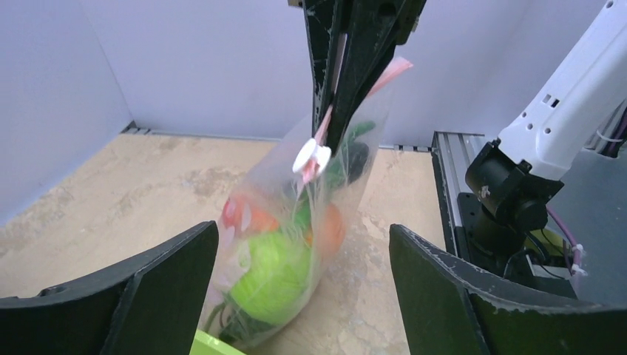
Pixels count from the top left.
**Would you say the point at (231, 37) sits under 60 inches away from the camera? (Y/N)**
Y.

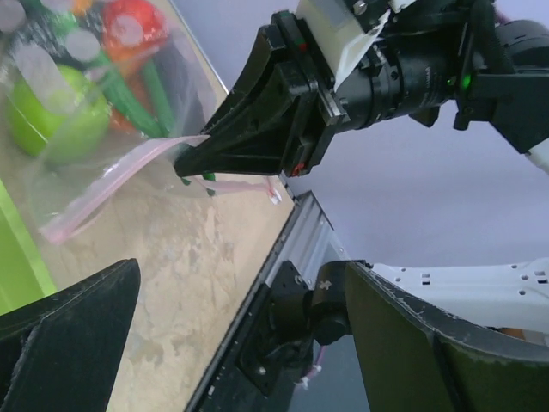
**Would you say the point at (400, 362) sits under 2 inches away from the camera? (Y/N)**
N.

